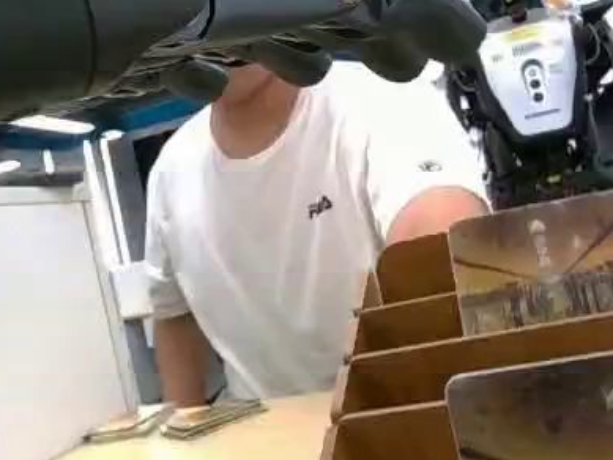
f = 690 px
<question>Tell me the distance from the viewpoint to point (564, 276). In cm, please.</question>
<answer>Around 19.9 cm.</answer>
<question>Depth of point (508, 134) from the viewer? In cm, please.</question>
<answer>Around 205.5 cm.</answer>
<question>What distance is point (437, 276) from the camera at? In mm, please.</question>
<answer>Around 245 mm.</answer>
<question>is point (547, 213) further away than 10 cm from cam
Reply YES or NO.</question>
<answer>YES.</answer>
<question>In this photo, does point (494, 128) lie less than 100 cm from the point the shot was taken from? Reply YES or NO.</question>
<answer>NO.</answer>
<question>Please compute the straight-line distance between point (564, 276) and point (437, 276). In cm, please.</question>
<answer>Around 5.4 cm.</answer>
